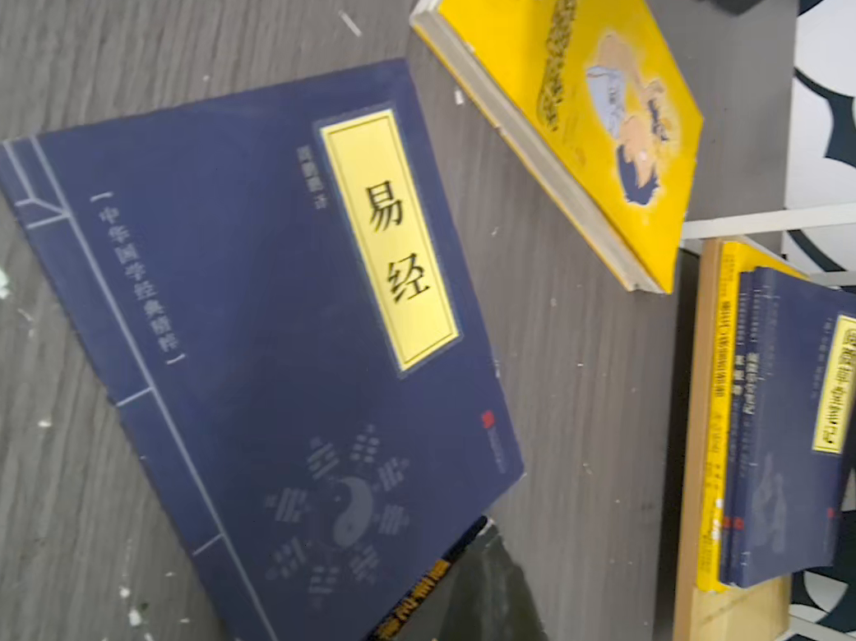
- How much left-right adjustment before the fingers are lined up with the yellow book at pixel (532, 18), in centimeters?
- 1.6 cm right.
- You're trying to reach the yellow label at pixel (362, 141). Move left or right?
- Left.
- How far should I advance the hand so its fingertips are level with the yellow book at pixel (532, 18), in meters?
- 0.230 m.
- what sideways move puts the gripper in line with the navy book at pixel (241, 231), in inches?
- 3.2 in left.
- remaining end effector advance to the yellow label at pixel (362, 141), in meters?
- 0.142 m.
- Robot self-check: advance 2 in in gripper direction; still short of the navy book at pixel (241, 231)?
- Yes.
